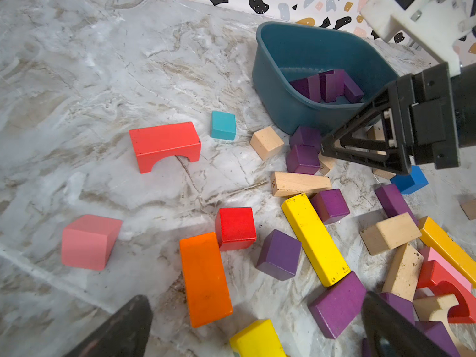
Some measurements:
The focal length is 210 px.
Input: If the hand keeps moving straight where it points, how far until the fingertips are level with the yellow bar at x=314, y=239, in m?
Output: 0.10 meters.
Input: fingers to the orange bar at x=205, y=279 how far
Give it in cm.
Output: 7 centimeters.
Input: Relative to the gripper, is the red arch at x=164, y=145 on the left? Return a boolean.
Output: True
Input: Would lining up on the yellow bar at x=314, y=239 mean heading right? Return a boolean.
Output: True
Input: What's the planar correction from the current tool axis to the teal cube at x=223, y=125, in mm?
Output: Left by 39 millimeters, up by 31 millimeters.
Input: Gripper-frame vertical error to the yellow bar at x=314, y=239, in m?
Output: Down by 0.06 meters.
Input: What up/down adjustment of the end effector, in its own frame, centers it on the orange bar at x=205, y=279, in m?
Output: Down by 0.04 meters.
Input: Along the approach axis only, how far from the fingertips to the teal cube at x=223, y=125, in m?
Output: 0.18 meters.
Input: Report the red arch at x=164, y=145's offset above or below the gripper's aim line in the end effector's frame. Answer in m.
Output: Up by 0.03 meters.
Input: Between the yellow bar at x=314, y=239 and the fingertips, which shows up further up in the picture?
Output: The yellow bar at x=314, y=239.
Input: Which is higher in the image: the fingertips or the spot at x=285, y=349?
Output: The fingertips.
